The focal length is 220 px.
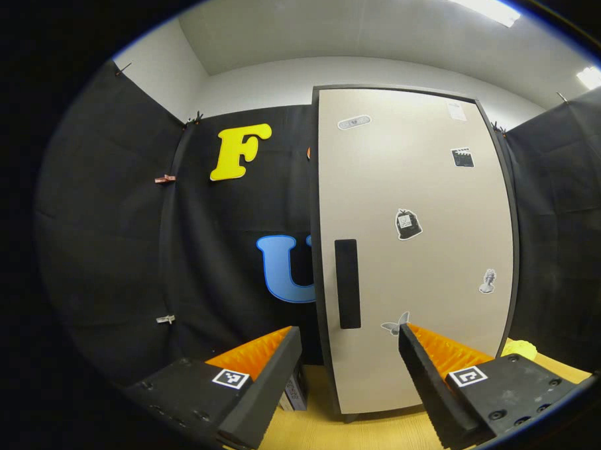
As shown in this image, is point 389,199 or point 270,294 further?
point 270,294

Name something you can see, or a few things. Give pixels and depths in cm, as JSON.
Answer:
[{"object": "dark vertical handle", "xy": [347, 283], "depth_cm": 30.5}, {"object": "cabinet door", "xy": [414, 251], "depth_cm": 28.4}]

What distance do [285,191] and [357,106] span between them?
1.778ft

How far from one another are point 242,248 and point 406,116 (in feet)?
2.488

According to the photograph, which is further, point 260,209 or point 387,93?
point 260,209

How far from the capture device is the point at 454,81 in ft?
2.471

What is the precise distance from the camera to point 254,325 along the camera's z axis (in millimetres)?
799

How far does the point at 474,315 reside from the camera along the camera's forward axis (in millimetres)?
239

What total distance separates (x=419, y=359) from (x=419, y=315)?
0.240 metres

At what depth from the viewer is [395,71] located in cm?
84.0

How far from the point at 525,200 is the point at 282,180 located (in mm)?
1117

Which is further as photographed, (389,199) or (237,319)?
(237,319)

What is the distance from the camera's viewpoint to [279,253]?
808 millimetres

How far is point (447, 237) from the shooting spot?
27.1 cm

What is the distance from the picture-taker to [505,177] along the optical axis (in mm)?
239

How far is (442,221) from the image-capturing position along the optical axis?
0.906 ft

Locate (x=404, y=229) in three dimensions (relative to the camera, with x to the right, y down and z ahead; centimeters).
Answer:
(15.6, 0.7, 29.2)

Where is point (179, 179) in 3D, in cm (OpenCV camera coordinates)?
(-59.9, -24.6, 89.1)
